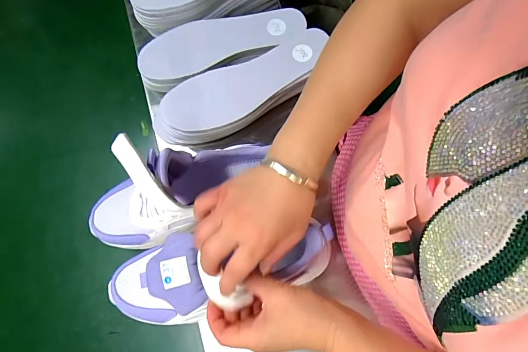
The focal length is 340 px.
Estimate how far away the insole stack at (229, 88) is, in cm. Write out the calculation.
Opposite edges: (152, 121), (322, 49)
Real span: about 24.3 cm
Apparent span = sqrt((322 - 152)^2 + (121 - 49)^2) = 185 px
Depth = focal length * real span / apparent span = 340 * 24.3 / 185 = 44.7 cm
